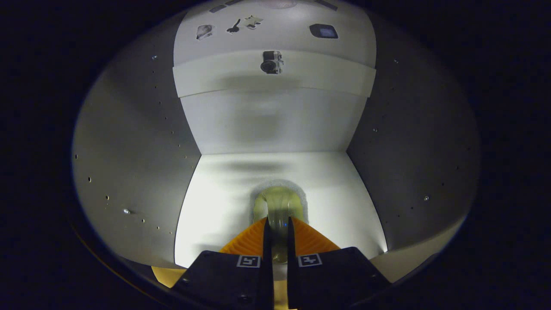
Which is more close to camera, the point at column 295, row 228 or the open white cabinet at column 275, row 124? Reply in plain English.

The point at column 295, row 228 is closer.

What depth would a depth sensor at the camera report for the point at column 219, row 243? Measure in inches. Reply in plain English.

It's roughly 6.6 in from the lens.

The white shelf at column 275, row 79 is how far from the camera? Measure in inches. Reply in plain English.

It's roughly 7.2 in from the lens.

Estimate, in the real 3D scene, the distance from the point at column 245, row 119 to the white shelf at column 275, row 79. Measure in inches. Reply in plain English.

My estimate is 3.9 in.

